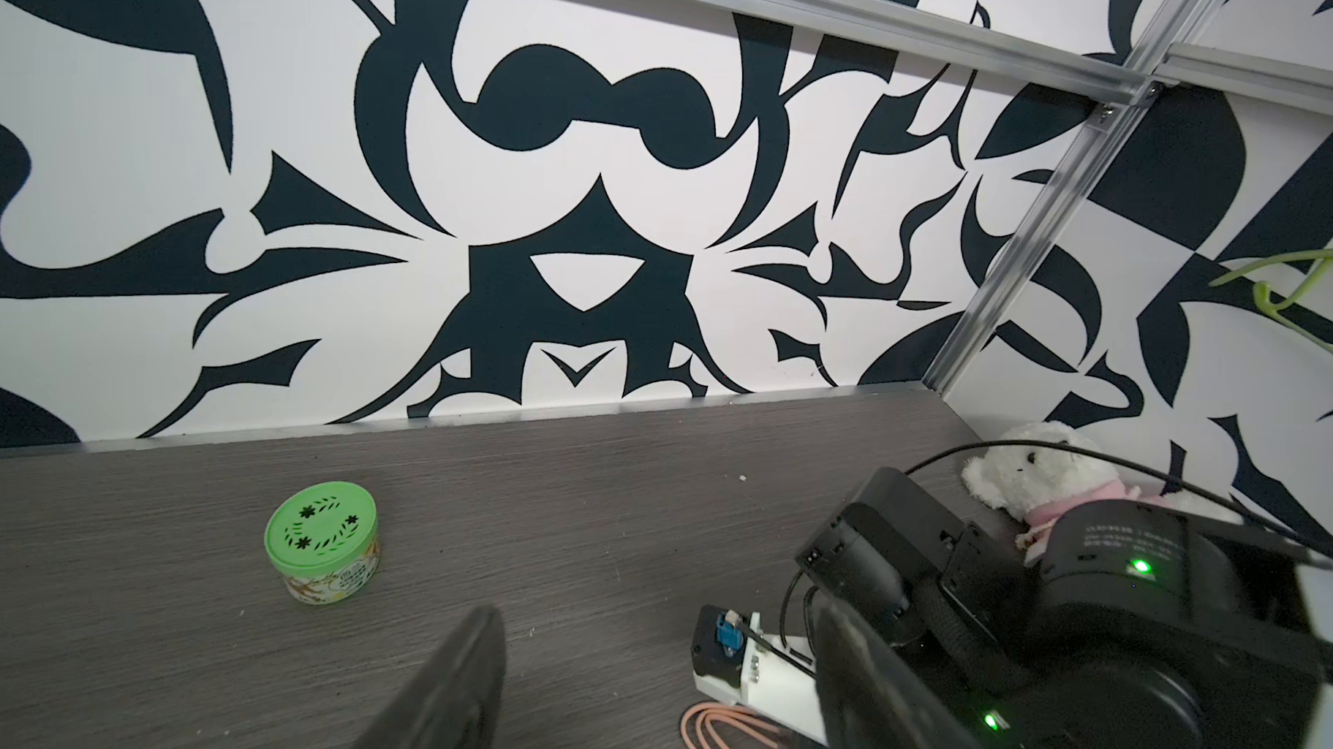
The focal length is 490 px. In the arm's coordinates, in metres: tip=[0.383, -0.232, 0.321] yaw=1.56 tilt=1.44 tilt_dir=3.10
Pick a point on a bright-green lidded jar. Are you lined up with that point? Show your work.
Bright-green lidded jar: pixel (323, 552)
Where the gripper would land, going straight down: below the image
Offset right in the image ~ -0.179 m
Offset up in the image ~ 0.157 m
Image right, in the arm's axes = (cos(yaw), sin(yaw)) = (cos(1.56), sin(1.56)) = (0.011, 1.000)
Image up, in the arm's axes = (-sin(yaw), cos(yaw)) = (-1.000, 0.011)
Move = offset right * image right + offset up * image up = -0.179 * (0.011, 1.000) + 0.157 * (-1.000, 0.011) = (-0.159, -0.177) m
Target = tip + move = (0.383, -0.232) + (-0.159, -0.177) = (0.224, -0.409) m
Length of the move = sqrt((-0.159)**2 + (-0.177)**2) = 0.238 m
Lined up (within 0.02 m)? 0.238 >= 0.02, so no
